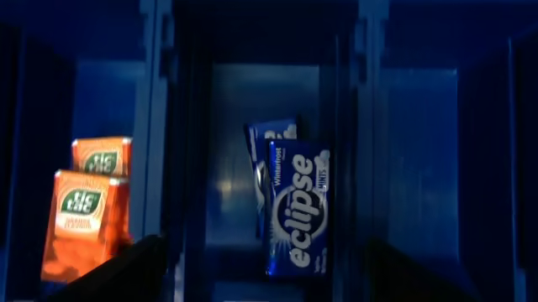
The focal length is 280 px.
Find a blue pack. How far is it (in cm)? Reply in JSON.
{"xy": [298, 191], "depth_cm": 15.3}
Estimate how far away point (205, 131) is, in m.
0.191
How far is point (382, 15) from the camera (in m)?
0.126
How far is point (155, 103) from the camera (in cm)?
12.3
